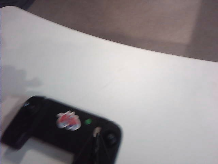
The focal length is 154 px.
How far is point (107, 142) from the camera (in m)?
0.274
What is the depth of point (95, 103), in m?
0.348
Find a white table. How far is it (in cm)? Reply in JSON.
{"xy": [143, 85], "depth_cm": 36.0}
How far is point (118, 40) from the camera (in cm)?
124.1
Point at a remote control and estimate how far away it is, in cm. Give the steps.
Position in the image: (61, 126)
Edges: (14, 118), (118, 148)
Size in the image = √((118 − 14)² + (148 − 118)²) = 108 px
True size ≈ 20.6 cm
Depth = focal length × true size ÷ size in the image = 154 × 20.6 ÷ 108 = 29.4 cm
